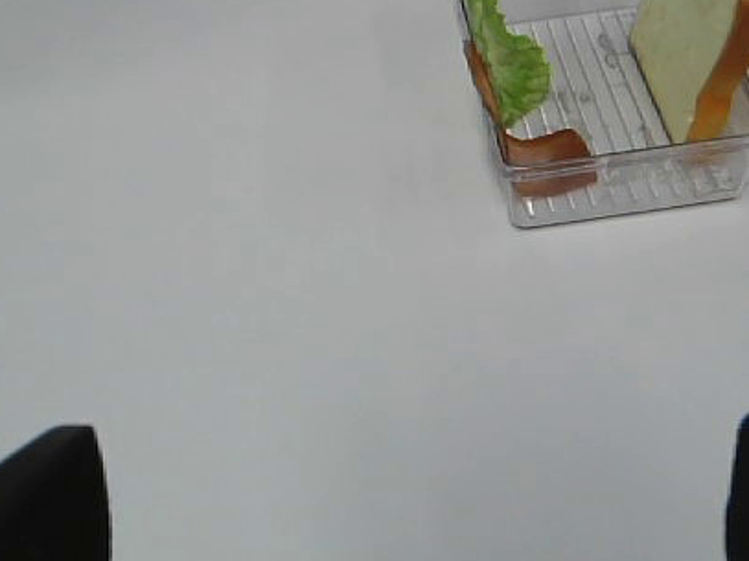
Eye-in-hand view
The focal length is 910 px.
how much do i slide the jaws over and up or down so they're lined up on the top bread slice
1. right 14.9 cm, up 1.4 cm 2. left 14.9 cm, up 1.4 cm
1
What lateral offset separates the lettuce from the gripper's fingertips?
1. right 5.8 cm 2. left 5.8 cm
1
Tell me the distance from the viewpoint to the top bread slice.
1. 45.6 cm 2. 23.4 cm
1
